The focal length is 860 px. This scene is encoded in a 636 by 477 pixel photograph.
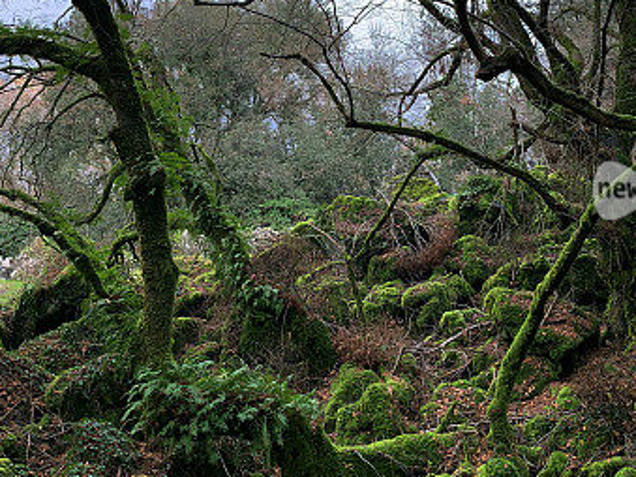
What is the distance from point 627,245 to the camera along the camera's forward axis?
28.1ft

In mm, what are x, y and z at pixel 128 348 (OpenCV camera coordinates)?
(-1757, 1009, 7868)

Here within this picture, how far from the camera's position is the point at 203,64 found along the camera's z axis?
1906cm

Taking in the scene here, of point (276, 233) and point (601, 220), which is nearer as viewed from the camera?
point (601, 220)

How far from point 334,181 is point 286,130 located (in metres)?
1.71

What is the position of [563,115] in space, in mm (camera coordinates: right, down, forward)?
(2306, -1169, 8207)

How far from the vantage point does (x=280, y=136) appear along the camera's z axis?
66.1 ft

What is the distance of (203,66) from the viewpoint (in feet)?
62.7

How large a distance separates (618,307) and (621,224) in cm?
86

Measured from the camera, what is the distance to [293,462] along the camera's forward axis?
652 centimetres

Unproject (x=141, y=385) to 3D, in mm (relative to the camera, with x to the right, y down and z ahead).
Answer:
(-1435, 1188, 6924)

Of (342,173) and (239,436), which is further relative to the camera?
(342,173)

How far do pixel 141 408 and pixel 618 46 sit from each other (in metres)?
5.43

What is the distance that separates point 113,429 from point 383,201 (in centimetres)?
829

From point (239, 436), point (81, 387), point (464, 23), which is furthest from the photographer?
point (81, 387)

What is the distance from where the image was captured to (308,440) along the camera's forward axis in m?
6.53

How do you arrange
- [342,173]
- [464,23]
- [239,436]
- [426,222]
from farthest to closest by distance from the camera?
[342,173]
[426,222]
[239,436]
[464,23]

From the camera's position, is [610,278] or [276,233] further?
[276,233]

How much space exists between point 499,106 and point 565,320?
402 inches

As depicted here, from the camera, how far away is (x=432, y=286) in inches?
418

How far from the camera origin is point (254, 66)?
19.4 m

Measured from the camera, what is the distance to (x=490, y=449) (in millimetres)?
7034

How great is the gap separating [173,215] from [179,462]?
256 cm
